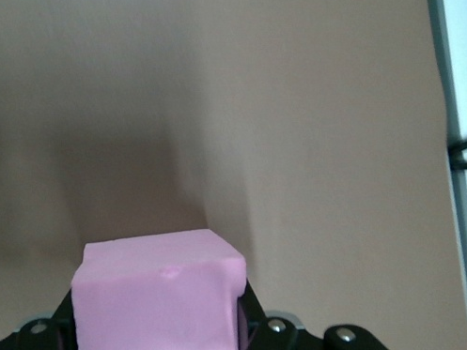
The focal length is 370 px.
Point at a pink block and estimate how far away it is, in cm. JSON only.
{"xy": [155, 297], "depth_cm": 12.4}
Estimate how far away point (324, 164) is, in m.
0.203
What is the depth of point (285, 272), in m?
0.195
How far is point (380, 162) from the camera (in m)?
0.209
